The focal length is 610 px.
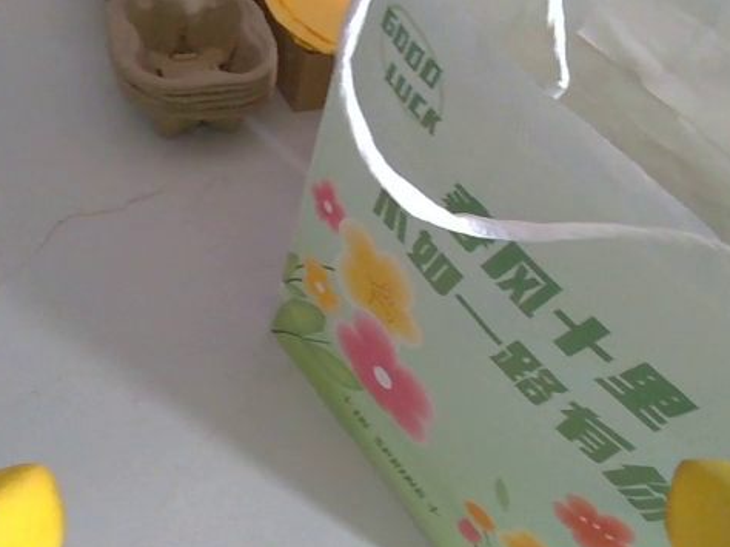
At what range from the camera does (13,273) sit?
0.350 meters

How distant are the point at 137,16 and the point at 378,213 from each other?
29.1 cm

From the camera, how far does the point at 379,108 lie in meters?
0.188

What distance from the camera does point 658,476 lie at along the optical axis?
17.1 cm

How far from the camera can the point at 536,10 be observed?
246 mm

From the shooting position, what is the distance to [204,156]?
0.432m

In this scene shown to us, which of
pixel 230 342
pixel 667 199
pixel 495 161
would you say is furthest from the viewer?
pixel 230 342

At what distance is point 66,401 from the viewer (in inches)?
12.67

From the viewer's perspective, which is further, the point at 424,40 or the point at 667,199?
the point at 424,40

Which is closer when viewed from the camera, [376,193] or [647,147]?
[376,193]

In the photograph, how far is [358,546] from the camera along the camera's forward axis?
0.323 meters

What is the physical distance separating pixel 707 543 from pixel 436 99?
120 millimetres

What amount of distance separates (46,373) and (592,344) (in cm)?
28.8

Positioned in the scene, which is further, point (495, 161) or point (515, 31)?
point (515, 31)

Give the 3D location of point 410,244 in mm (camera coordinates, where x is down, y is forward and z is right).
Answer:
(-10, 206, 15)

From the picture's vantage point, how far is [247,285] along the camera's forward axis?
387mm

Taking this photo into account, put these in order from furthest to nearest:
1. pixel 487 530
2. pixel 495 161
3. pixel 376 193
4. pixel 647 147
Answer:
pixel 487 530
pixel 647 147
pixel 376 193
pixel 495 161

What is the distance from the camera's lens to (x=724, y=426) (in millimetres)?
147

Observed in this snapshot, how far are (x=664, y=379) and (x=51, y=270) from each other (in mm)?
335

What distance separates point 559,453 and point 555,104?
117 mm

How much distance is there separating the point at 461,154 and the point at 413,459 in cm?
18.0

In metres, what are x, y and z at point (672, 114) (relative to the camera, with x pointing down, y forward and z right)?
(-0.061, 0.234, 0.119)

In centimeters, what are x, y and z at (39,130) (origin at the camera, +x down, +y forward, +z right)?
(-9.8, 40.7, -22.4)
